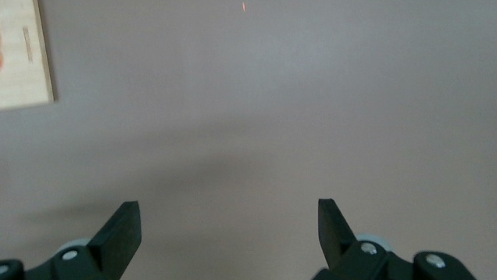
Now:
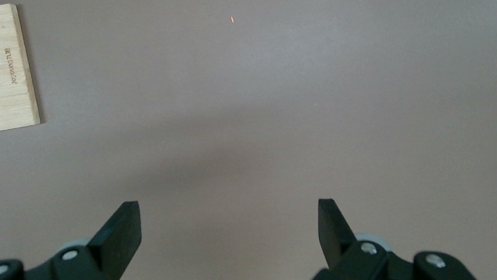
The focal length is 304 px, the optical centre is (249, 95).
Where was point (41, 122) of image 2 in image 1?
[54, 100]
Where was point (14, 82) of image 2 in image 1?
[30, 59]
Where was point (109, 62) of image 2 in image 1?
[122, 44]
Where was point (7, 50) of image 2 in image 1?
[25, 28]
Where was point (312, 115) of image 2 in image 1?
[316, 102]
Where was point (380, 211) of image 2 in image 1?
[379, 198]
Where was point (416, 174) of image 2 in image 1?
[415, 163]
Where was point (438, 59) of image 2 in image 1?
[437, 53]
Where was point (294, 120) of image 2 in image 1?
[299, 107]
